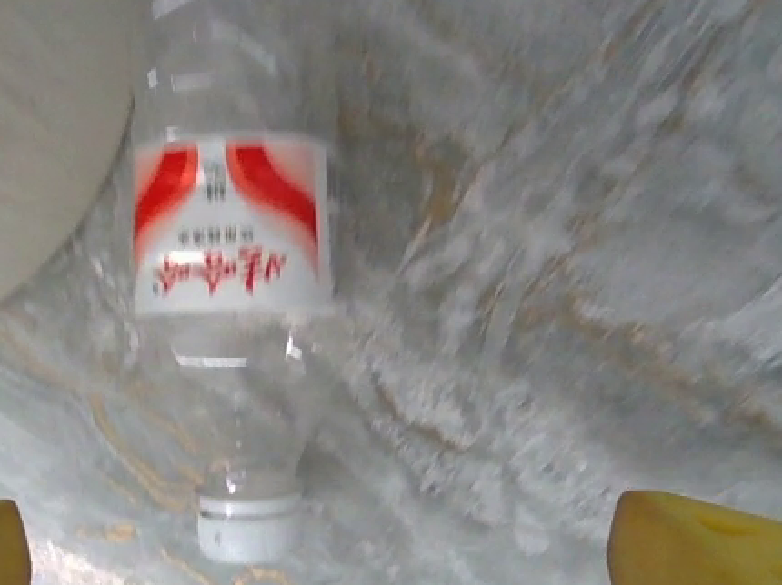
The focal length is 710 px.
1. Straight-line distance, gripper fingertips to the white-capped bottle near (228, 229)? Roughly is fine.
Around 11 cm
